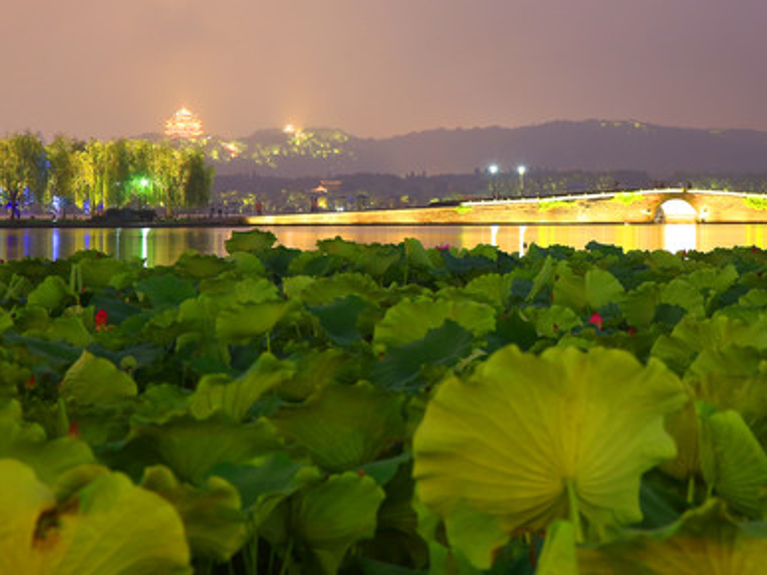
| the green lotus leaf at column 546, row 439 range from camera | 2.273 m |
